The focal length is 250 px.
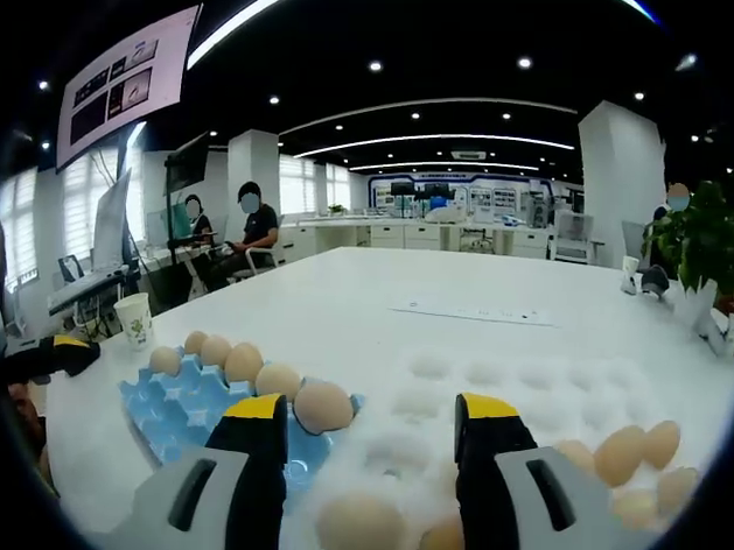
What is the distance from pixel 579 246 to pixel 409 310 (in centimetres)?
274.1

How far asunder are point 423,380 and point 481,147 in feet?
21.372

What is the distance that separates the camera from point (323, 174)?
6165 millimetres

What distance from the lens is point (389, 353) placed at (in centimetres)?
29.0

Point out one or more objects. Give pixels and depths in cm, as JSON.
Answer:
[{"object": "white tray", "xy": [518, 392], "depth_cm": 15.8}]

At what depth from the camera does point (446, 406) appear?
15.8 cm

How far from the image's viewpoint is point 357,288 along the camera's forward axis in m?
0.546

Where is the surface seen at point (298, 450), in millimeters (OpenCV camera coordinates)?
(-45, 113, 125)

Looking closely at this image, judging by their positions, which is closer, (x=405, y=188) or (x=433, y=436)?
(x=433, y=436)

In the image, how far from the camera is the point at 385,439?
0.433ft

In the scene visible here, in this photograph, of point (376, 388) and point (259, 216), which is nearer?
point (376, 388)

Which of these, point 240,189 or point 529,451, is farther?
point 240,189

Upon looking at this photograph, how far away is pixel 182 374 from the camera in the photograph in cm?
18.9

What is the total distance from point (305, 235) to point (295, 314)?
9.698ft

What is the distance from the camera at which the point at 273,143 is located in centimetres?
402.0

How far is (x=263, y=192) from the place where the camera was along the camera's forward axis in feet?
13.242

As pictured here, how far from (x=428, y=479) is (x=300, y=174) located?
258.71 inches

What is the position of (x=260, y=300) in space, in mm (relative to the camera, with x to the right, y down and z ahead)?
(-226, 52, 489)
